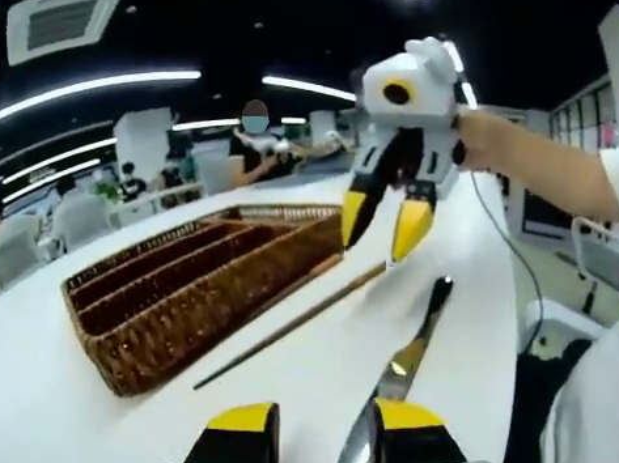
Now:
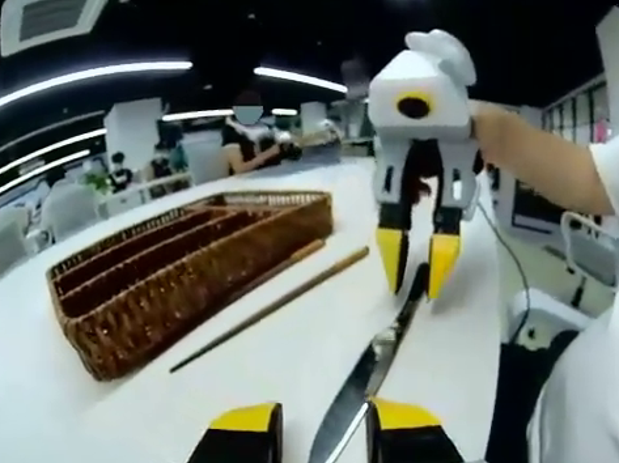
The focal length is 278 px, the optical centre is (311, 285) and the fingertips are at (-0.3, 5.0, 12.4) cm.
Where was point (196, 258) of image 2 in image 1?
[218, 275]
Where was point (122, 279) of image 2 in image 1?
[141, 294]
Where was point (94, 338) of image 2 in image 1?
[116, 354]
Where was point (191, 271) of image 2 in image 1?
[213, 288]
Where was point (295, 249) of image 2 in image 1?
[313, 264]
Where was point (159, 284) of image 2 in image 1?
[180, 301]
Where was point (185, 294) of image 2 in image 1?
[208, 312]
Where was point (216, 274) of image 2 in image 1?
[238, 291]
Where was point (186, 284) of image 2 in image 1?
[209, 302]
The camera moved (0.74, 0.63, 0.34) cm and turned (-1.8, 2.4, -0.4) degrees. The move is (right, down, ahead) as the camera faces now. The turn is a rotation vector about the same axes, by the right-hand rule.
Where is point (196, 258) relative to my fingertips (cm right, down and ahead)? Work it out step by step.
In image 1: (218, 275)
Lens distortion: small
With the camera's turn undone = (218, 275) rotated by (1.8, -2.4, 0.4) degrees = (205, 265)
Disparity in x = 205 - 196 = 9 px, too small to triangulate
Depth ≈ 20.1 cm
Right of the camera ≈ -8.9 cm
Down from the camera ≈ -2.1 cm
From the fingertips = (right, down, depth) - fingertips = (-8.9, -2.1, 20.1) - (-0.3, 5.0, 12.4) = (-8.6, -7.1, 7.7) cm
If I closed now, would that point be between the fingertips? no
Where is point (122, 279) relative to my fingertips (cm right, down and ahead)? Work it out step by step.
In image 1: (141, 294)
Lens distortion: too large to triangulate
Depth ≈ 22.5 cm
Right of the camera ≈ -18.5 cm
Down from the camera ≈ -0.7 cm
From the fingertips = (right, down, depth) - fingertips = (-18.5, -0.7, 22.5) - (-0.3, 5.0, 12.4) = (-18.2, -5.7, 10.1) cm
If I closed now, would that point be between the fingertips? no
